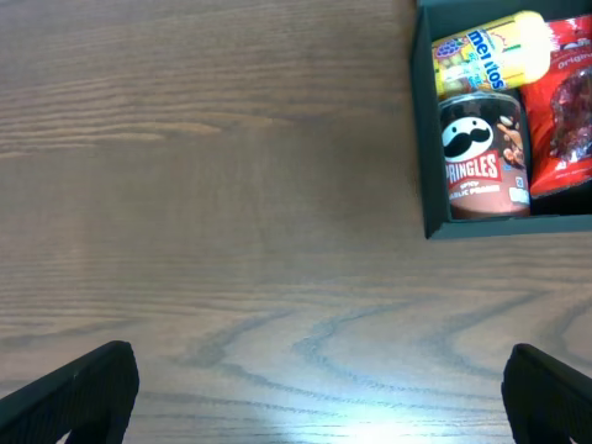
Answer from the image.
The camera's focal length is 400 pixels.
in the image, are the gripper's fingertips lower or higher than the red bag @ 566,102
lower

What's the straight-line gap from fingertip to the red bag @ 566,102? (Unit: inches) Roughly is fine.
14

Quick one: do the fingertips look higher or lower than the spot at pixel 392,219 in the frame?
lower

